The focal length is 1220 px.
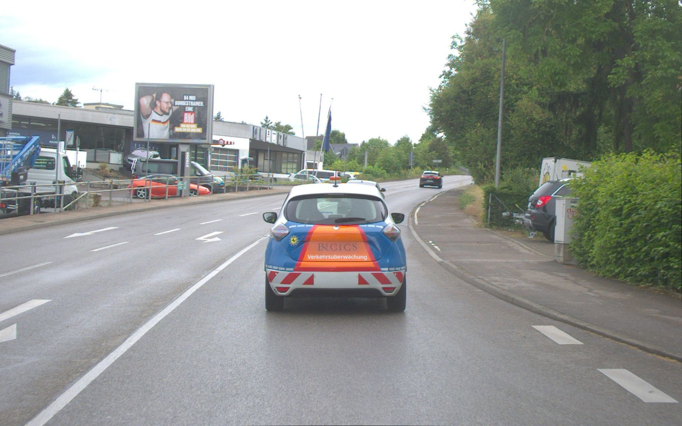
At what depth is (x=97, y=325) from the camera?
13161 millimetres

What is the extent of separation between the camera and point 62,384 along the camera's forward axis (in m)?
9.45

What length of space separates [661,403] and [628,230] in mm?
10665

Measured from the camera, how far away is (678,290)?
56.4 ft

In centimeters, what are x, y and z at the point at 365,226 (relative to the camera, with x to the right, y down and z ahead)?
(30, 20, 1383)

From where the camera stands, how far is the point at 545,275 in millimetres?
19406

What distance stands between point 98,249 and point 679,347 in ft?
50.5

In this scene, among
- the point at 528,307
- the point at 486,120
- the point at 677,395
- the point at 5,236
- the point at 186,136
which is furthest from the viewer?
the point at 486,120

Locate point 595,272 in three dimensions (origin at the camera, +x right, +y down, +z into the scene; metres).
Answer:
(4.30, 1.07, 20.36)

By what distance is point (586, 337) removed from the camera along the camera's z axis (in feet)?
40.0

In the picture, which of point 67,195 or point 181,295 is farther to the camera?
point 67,195

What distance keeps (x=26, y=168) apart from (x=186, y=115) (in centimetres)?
1970

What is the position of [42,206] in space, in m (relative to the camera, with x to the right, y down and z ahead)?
(-9.43, -0.06, 38.72)

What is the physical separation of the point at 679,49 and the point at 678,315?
21699 mm

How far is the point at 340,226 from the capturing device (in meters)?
13.8

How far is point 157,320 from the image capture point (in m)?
13.6

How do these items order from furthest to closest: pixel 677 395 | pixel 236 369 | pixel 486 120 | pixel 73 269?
1. pixel 486 120
2. pixel 73 269
3. pixel 236 369
4. pixel 677 395

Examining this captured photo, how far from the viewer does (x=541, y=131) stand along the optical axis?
192 feet

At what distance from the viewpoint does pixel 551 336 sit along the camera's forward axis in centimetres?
1231

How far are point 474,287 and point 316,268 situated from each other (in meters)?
5.11

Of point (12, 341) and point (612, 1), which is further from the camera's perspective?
point (612, 1)

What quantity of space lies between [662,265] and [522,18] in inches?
899

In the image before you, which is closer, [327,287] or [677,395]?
[677,395]
